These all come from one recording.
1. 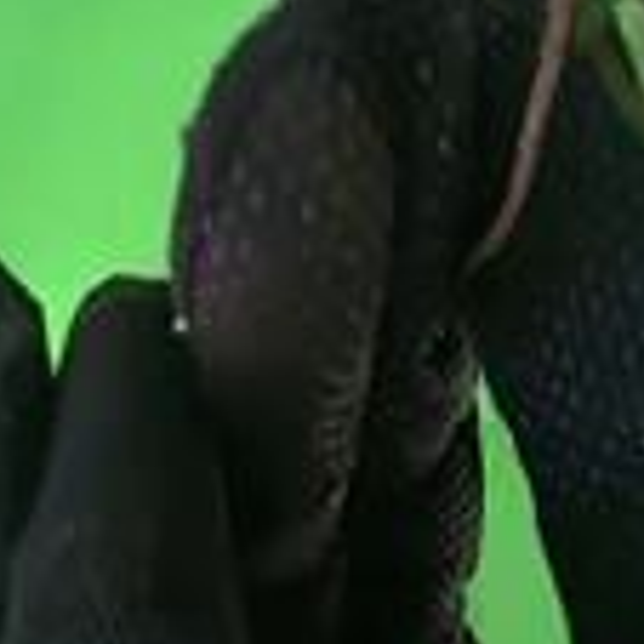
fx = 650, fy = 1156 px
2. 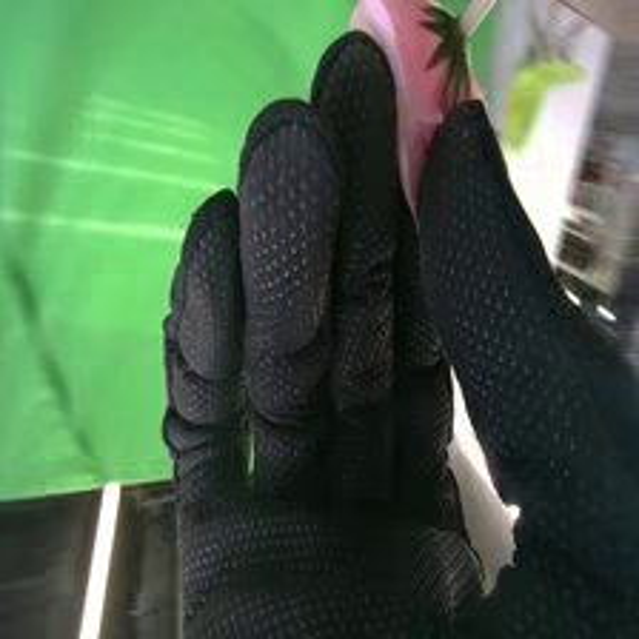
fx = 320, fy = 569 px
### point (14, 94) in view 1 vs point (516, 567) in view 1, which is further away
point (516, 567) in view 1

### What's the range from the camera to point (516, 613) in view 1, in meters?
1.42 m

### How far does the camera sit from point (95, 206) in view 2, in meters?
0.98 m

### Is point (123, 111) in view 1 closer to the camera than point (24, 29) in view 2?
no

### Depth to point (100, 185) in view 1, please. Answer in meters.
1.20 m

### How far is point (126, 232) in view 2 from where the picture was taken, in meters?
1.02 m

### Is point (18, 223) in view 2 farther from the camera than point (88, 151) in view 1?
no

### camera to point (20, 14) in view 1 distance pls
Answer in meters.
1.15 m

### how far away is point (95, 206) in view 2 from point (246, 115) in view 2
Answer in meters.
0.49 m

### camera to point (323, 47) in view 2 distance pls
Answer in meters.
1.11 m

